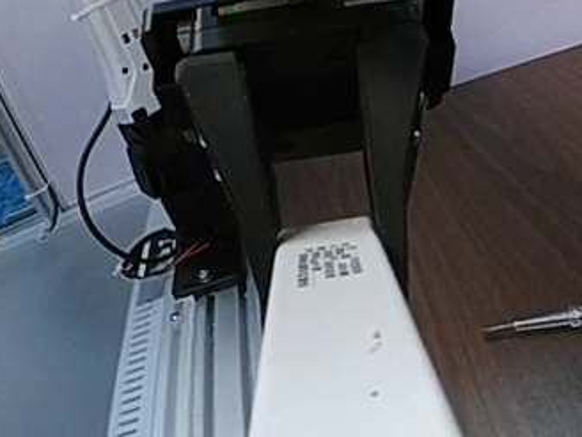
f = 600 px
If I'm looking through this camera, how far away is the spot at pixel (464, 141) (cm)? 58.6cm
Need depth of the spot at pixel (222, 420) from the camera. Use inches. 15.6in
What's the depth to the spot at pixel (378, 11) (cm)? 17.0cm
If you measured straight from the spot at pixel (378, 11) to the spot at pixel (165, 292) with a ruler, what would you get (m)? 0.424m
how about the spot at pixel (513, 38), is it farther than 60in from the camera no
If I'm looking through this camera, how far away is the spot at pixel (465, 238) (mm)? 459mm
